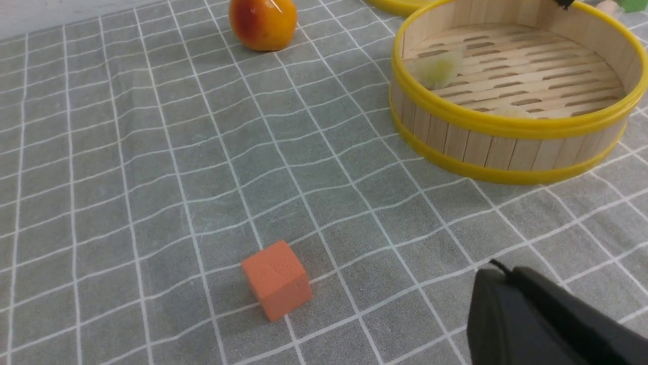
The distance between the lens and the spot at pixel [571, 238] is 36.7 cm.
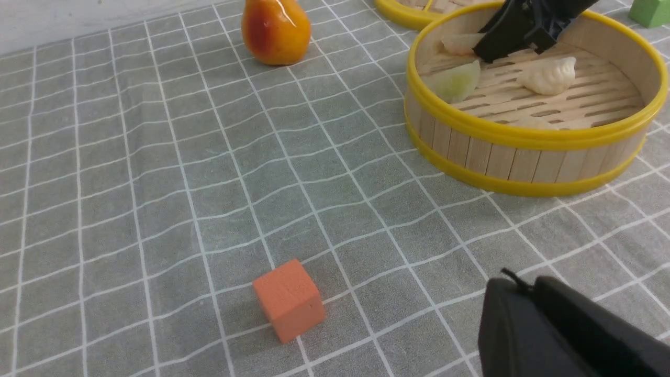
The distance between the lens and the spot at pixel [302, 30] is 54.1 cm.
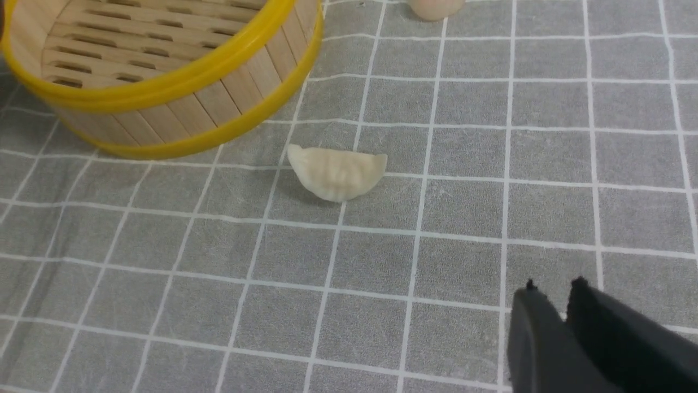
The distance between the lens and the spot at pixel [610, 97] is 31.6 cm.
